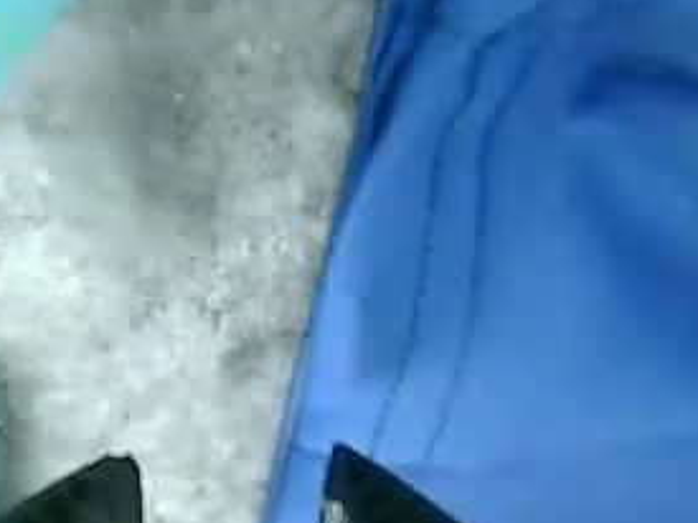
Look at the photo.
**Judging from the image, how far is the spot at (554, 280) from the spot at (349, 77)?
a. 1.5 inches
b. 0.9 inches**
a

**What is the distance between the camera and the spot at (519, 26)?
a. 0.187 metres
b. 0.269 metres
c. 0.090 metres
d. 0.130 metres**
d

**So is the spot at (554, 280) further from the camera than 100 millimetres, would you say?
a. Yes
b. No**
a

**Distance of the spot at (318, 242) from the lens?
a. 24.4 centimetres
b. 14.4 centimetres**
b

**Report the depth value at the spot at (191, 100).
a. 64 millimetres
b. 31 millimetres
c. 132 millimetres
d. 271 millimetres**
c

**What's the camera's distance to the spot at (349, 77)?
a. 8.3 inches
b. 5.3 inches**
b

